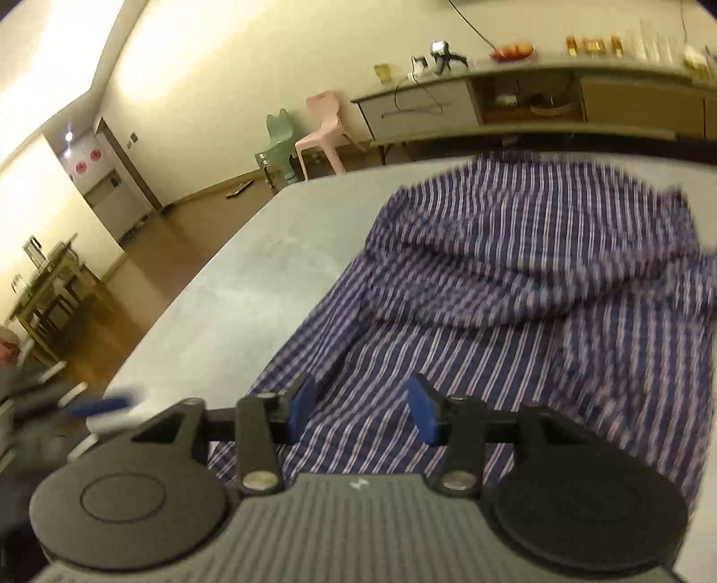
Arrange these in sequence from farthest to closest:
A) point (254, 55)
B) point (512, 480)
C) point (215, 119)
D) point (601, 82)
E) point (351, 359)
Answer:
1. point (215, 119)
2. point (254, 55)
3. point (601, 82)
4. point (351, 359)
5. point (512, 480)

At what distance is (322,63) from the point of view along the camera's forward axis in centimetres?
175.2

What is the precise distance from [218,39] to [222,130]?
3.170ft

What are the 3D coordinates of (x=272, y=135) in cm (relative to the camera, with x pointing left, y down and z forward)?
(71.0, -137.6, 232.2)

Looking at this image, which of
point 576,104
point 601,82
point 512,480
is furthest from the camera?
point 576,104

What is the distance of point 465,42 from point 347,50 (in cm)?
73.6

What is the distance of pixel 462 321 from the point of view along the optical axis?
246 millimetres

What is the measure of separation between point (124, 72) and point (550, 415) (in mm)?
4842

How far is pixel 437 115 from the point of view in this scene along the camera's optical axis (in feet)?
4.555

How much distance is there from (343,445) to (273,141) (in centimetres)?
264.3

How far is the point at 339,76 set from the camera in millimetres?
1790

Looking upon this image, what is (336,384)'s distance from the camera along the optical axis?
26.3 centimetres

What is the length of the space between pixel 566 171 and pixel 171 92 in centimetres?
377.7

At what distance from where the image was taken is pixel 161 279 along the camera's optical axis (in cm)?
232.0

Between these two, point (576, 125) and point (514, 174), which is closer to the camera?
point (514, 174)

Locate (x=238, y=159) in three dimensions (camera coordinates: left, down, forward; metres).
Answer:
(1.213, -1.465, 2.887)

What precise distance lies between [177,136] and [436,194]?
391.7cm

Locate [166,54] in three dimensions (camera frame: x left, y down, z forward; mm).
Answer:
(1913, -2493, 2121)

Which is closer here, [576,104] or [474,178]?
[474,178]

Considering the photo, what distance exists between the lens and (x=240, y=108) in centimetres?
236.3

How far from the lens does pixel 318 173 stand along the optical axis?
89.07 inches

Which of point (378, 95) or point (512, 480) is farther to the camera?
point (378, 95)

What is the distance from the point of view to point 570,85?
105.5 centimetres
